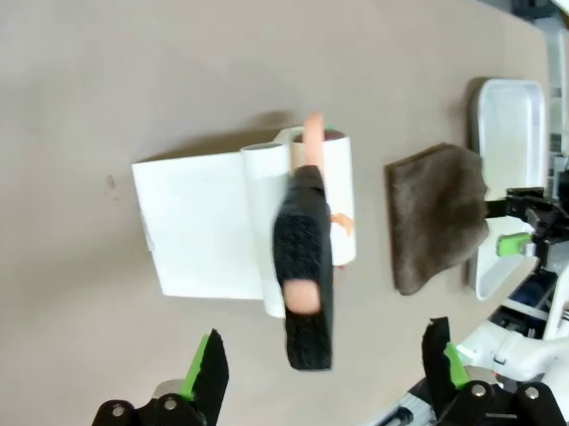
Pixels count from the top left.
What distance is point (73, 67) from the camera at? (Unit: cm) Tell me briefly.
=> The depth is 19.6 centimetres.
Depth to the handle at (306, 275), please. (Unit: cm) Tell me briefly.
=> Roughly 14.2 centimetres.
How far off is point (179, 330) from whoever took this picture? (Unit: cm) Tell me briefly.
=> Roughly 28.0 centimetres.
I'd like to know the distance between the handle at (306, 275) and point (301, 309). (Unit: cm) Tell me briefly.
=> Approximately 1.6 centimetres.
How far from point (533, 362) is point (179, 330)? (Unit: cm) Tell me briefly.
=> approx 81.7 centimetres
How far is point (301, 309) from where the picture was taken? (Unit: cm) Tell me briefly.
=> 14.7 centimetres from the camera.
Which is more close to camera, point (322, 374) or point (311, 9)? Tell me briefly.
=> I'd say point (311, 9).
Give me the depth of point (555, 96). (Unit: cm) Tell me briefly.
=> Depth: 133.6 centimetres.
